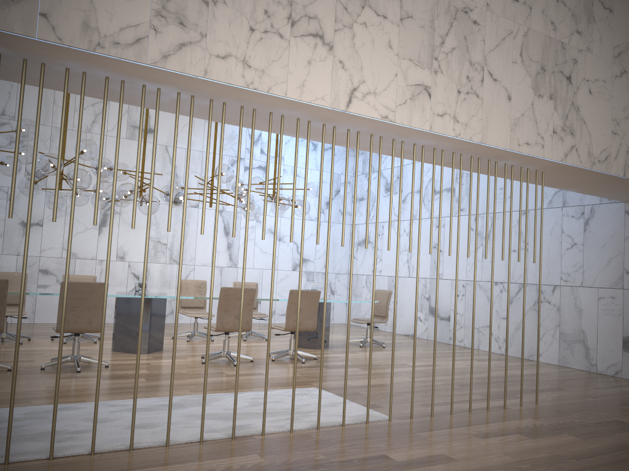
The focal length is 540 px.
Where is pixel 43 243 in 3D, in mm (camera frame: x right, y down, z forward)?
(-5119, 145, 10306)

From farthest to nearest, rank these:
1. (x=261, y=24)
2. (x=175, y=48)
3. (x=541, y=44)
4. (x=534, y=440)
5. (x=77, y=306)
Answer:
(x=77, y=306)
(x=541, y=44)
(x=534, y=440)
(x=261, y=24)
(x=175, y=48)

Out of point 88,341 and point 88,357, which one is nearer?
point 88,357

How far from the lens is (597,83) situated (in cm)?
588

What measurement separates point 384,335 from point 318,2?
8488 millimetres

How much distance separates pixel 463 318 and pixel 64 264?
769 centimetres

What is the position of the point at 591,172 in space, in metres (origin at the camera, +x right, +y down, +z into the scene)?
(3.03, -0.69, 5.96)

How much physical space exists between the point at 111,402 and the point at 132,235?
684 centimetres

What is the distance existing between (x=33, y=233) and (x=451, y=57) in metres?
8.59

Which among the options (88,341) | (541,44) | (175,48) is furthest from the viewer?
(88,341)

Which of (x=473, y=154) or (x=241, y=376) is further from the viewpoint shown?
(x=241, y=376)

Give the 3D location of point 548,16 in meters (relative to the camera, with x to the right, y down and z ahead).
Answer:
(2.36, -2.21, 5.50)

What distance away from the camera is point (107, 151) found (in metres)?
10.9

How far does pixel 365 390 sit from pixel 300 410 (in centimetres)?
131

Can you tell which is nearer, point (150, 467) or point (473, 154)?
point (150, 467)

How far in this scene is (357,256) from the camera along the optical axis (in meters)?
13.5

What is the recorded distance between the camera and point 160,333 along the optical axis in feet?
25.4

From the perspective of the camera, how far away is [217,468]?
3.36 metres

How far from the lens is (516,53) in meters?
5.23

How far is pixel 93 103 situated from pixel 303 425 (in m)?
8.81

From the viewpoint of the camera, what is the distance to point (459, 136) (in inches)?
190

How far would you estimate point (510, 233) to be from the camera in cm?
551

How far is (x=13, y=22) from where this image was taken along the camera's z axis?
308 cm
